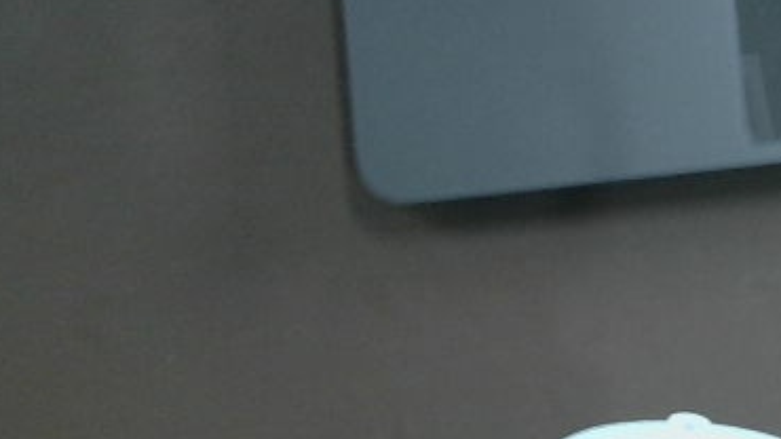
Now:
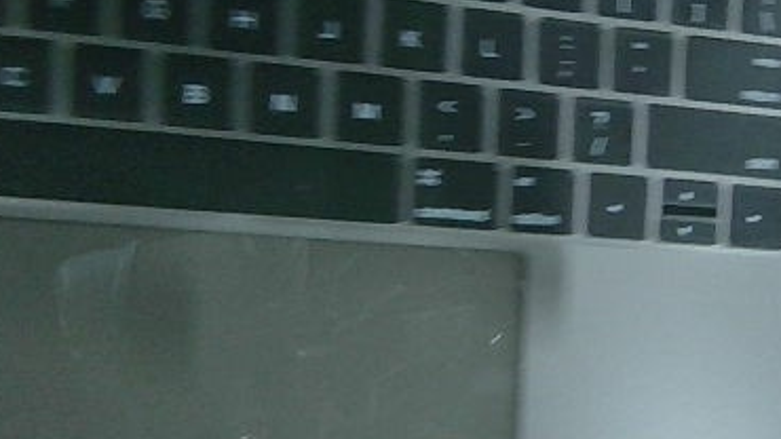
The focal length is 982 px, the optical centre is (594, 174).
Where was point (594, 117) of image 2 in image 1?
out of view
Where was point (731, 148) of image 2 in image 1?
out of view
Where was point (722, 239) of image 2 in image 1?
out of view
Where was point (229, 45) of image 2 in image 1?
out of view
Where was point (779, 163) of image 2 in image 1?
out of view
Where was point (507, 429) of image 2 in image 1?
out of view
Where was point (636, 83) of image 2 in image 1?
out of view
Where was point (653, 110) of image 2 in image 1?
out of view
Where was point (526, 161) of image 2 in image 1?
out of view
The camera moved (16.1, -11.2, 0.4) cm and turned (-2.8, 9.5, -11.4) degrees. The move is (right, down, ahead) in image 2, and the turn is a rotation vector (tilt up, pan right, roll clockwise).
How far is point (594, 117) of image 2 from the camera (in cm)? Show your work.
Match in image 1: out of view, so can't triangulate
Depth by eye ≈ 25.0 cm
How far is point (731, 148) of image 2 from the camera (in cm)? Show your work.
Match in image 1: out of view, so can't triangulate
Depth by eye ≈ 25.8 cm
